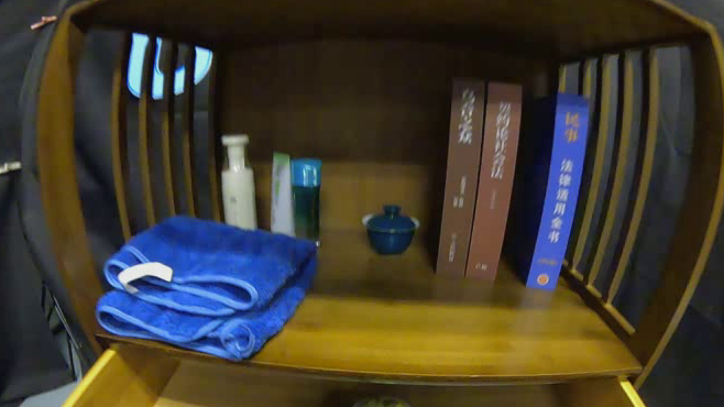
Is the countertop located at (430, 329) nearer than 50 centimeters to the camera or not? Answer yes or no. Yes.
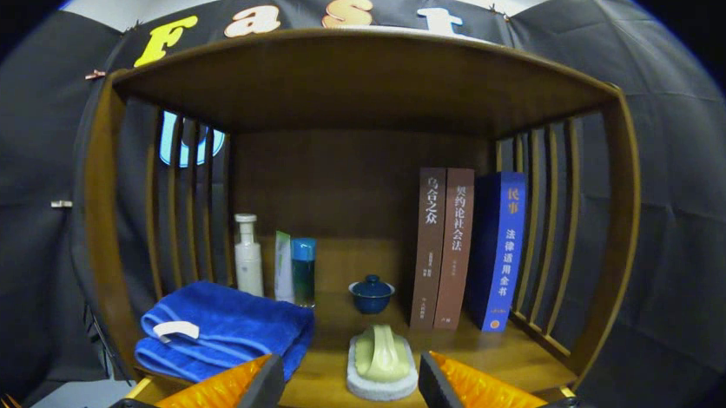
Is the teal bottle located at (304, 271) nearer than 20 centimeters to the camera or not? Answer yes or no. No.
